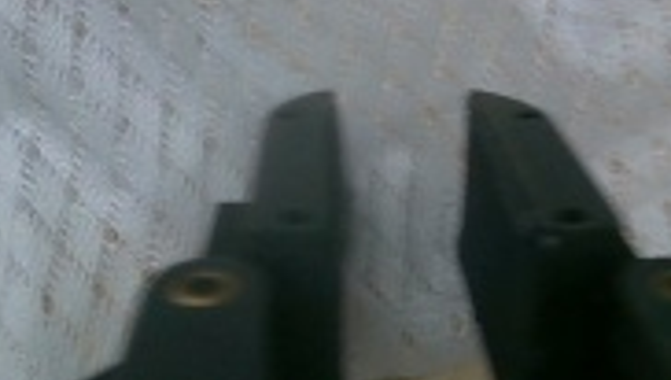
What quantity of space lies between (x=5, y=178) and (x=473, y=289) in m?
0.059

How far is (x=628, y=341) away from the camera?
7.0 cm

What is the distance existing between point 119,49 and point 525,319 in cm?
6.3

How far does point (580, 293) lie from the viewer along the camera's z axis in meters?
0.076

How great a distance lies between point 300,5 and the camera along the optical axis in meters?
0.112

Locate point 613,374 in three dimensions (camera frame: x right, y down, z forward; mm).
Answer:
(25, 16, 74)

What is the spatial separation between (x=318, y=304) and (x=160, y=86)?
0.044 metres

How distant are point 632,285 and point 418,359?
0.044m

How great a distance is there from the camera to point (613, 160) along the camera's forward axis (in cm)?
12.1

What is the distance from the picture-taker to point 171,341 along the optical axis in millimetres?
66

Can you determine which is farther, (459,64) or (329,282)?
(459,64)

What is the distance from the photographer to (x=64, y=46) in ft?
0.340

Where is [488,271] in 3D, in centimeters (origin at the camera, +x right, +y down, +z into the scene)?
(1.6, 0.9, 8.8)

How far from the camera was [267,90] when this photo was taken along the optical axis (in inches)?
4.36

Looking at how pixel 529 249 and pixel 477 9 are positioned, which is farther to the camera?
pixel 477 9

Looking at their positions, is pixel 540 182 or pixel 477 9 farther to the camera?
pixel 477 9

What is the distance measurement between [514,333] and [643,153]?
2.16 inches

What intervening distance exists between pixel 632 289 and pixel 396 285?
0.145 feet

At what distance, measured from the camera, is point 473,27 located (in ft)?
0.387

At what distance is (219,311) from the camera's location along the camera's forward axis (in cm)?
6.9

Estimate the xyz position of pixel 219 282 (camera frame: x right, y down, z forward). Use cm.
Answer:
(-1.0, 0.8, 7.2)
